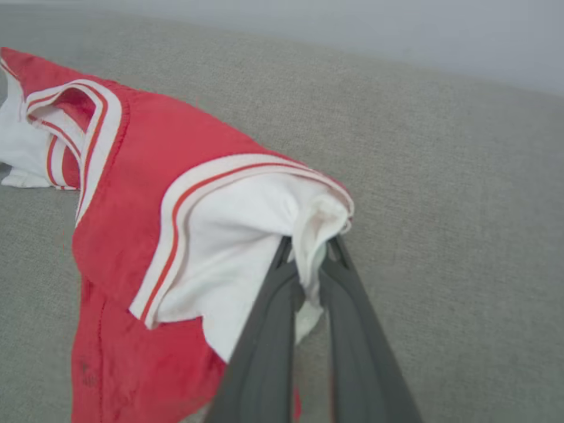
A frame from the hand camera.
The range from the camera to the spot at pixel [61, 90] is 231 millimeters.
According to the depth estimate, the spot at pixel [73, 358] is 196 millimeters from the camera.
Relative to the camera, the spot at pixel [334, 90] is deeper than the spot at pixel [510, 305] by 105 millimeters.
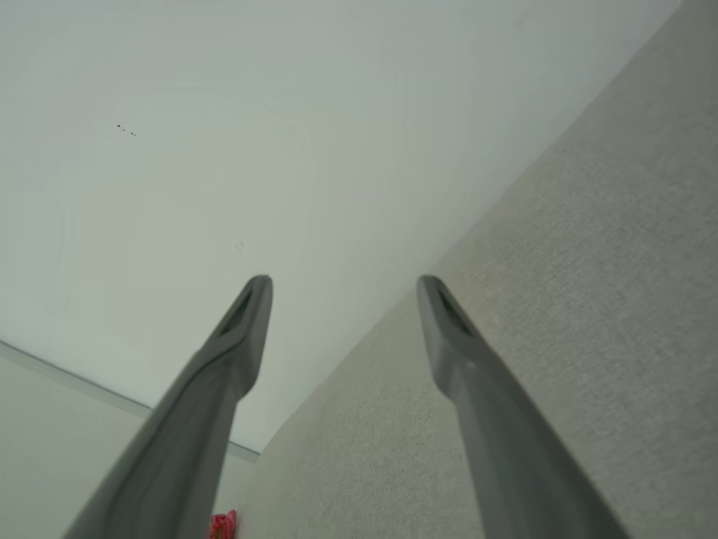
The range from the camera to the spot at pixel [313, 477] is 439 millimeters.
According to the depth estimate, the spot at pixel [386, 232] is 666 millimeters from the camera.
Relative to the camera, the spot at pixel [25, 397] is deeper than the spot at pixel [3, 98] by 269 millimeters.
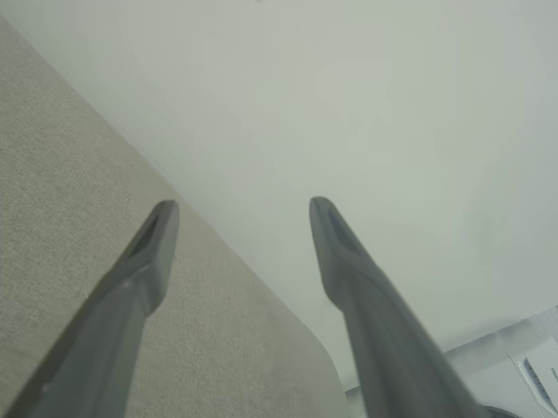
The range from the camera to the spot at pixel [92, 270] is 253 millimeters.
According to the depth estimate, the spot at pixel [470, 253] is 960 millimeters from the camera.
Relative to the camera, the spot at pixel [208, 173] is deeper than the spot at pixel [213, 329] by 304 millimeters.
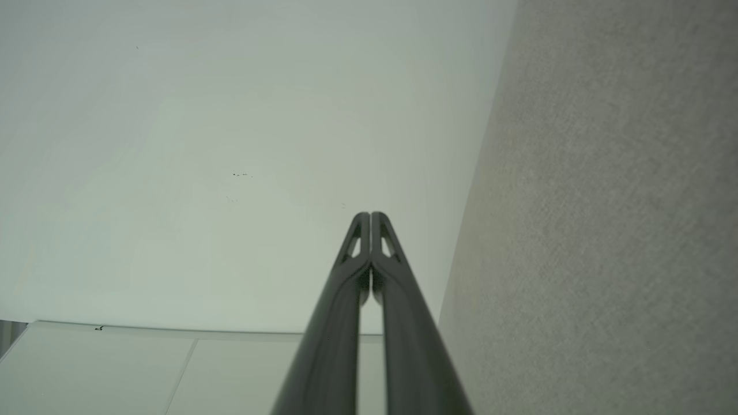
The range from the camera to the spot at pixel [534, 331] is 243 millimeters.
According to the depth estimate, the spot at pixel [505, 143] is 314 millimeters from the camera.
